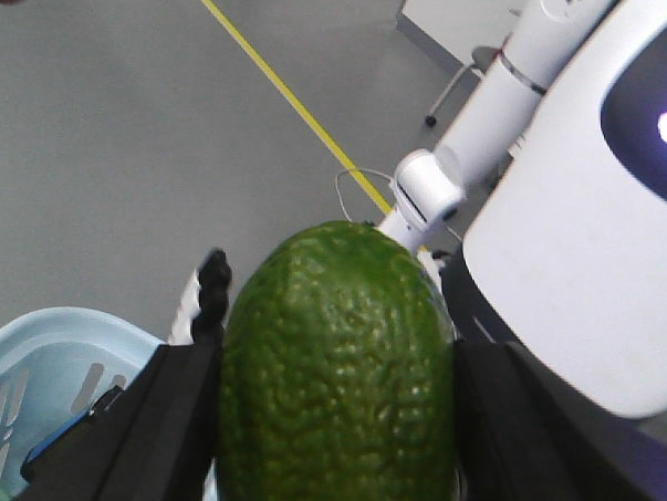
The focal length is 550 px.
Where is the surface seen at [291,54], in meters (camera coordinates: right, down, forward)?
(-0.241, -1.124, 3.099)

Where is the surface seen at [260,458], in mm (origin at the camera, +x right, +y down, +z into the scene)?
(-14, 39, 102)

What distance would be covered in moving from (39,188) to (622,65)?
5.174ft

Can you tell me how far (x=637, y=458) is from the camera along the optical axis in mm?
76

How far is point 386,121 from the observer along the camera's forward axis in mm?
2976

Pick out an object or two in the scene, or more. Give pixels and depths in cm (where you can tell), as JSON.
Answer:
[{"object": "light blue basket", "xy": [50, 355]}, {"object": "green bumpy-skinned fruit", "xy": [337, 366], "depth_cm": 10.1}]

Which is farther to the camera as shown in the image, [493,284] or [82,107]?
[82,107]

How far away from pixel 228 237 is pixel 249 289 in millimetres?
1677

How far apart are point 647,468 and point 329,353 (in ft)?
0.172

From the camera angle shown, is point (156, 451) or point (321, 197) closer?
point (156, 451)

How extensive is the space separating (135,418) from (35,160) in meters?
1.832

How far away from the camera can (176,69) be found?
238.8 cm

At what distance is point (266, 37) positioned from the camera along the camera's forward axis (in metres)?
3.091

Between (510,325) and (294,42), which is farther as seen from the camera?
(294,42)

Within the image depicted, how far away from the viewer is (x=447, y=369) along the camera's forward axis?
109 millimetres

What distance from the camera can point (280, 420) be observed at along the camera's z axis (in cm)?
10.2

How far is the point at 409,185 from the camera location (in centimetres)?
72.8

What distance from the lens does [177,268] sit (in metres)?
1.582
